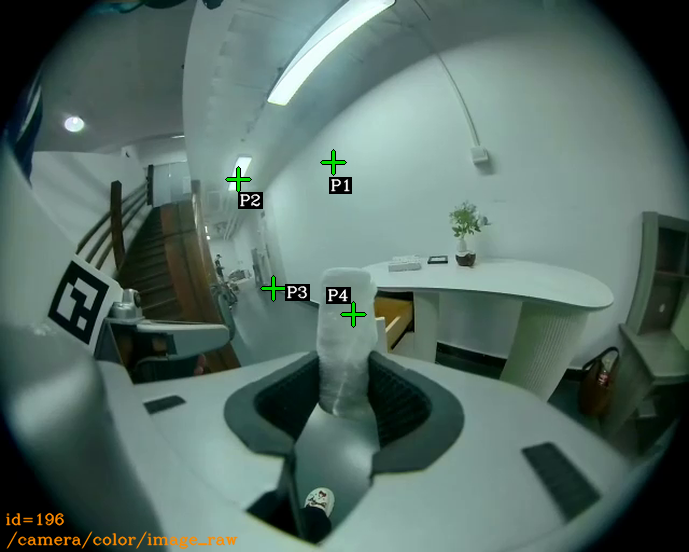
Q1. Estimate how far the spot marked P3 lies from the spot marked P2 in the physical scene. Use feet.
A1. 8.2 feet.

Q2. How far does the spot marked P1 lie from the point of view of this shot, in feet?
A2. 4.7 feet.

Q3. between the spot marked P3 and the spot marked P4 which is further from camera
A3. The spot marked P3.

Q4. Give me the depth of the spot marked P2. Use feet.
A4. 7.1 feet.

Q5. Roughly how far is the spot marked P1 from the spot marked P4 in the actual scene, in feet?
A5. 5.7 feet.

